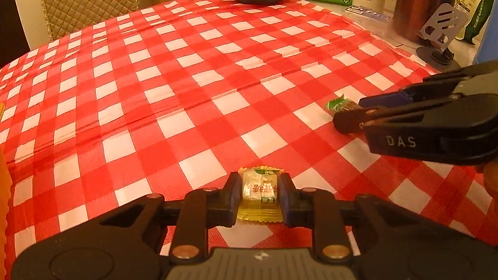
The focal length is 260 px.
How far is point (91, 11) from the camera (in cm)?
82.3
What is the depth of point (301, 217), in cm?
9.4
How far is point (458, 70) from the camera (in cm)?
16.3
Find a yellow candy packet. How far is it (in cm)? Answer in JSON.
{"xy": [259, 206], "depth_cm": 13.3}
